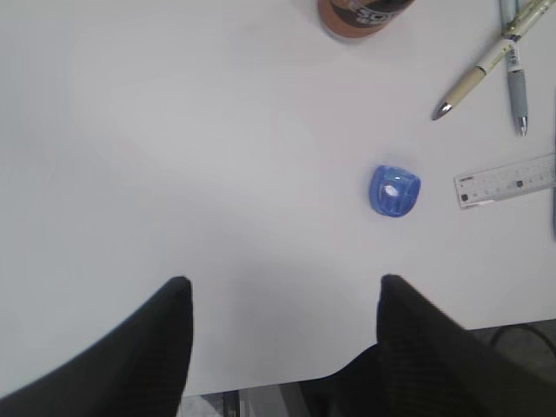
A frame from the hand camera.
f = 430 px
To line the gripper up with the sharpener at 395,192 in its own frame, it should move 9 centimeters right and 5 centimeters down.
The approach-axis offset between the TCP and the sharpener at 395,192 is 22 centimeters.
